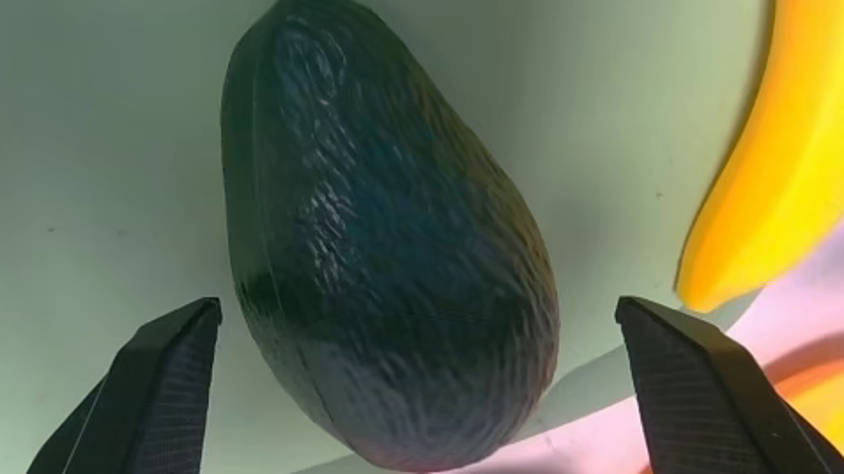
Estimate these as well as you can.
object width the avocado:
5.4 centimetres
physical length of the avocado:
8.8 centimetres
